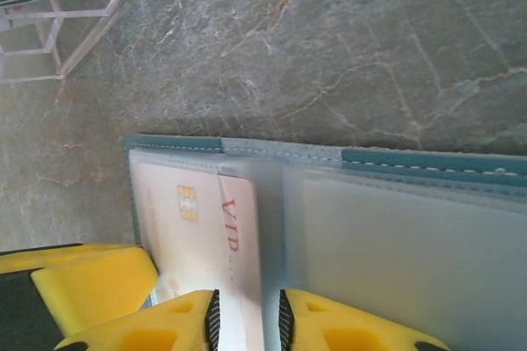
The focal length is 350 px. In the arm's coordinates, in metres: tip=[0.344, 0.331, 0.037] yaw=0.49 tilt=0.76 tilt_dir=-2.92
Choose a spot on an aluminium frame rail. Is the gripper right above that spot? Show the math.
Aluminium frame rail: pixel (77, 13)
Where the gripper would land: (254, 301)
Gap right in the image ≈ -0.084 m
Gap up in the image ≈ 0.082 m
Image right, in the arm's axes = (cos(yaw), sin(yaw)) = (cos(0.49), sin(0.49)) = (0.882, 0.471)
Image up, in the arm's axes = (-sin(yaw), cos(yaw)) = (-0.471, 0.882)
Move = gap right × image right + gap up × image up = -0.084 × (0.882, 0.471) + 0.082 × (-0.471, 0.882) = (-0.113, 0.033) m
Goal = tip + move = (0.344, 0.331) + (-0.113, 0.033) = (0.231, 0.364) m
Length of the move = √((-0.113)² + 0.033²) = 0.118 m
Lined up (within 0.02 m)? 0.118 ≥ 0.02, so no
